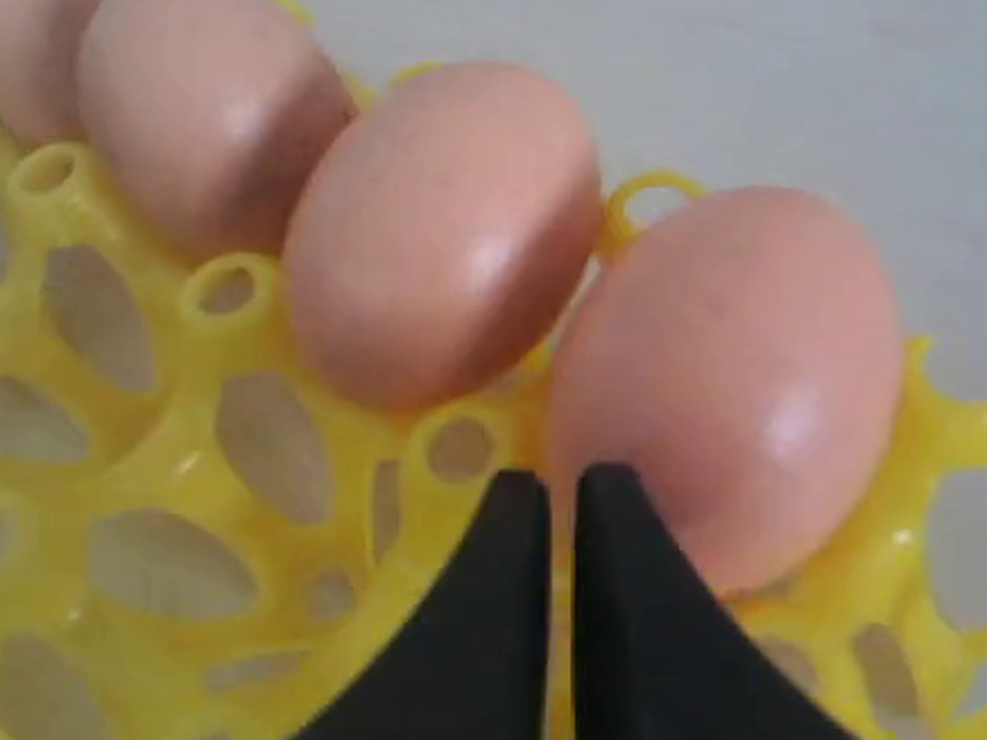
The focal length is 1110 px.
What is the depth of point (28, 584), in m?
0.166
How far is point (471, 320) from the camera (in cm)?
14.5
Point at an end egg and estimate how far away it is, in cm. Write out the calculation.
Pixel: (732, 376)
Edges: (598, 281), (875, 470)
Apparent size = √((875 − 598)² + (470 − 281)²) = 335 px
Actual size ≈ 4.1 cm
Distance from the camera = focal length × actual size ÷ apparent size = 1110 × 4.1 ÷ 335 = 13.6 cm
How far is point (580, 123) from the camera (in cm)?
16.2
